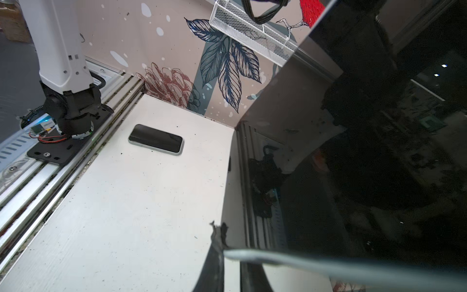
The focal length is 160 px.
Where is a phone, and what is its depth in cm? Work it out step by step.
Location: (154, 139)
Endpoints: (153, 149), (159, 130)
Size in pixels = sqrt((159 - 153)**2 + (149 - 130)**2) = 20 px
True size ~ 6.6 cm
Distance from the camera = focal length * true size / size in pixels = 160 * 6.6 / 20 = 52.8 cm
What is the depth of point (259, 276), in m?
0.062
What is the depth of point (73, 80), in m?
0.312
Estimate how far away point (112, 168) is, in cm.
41.4
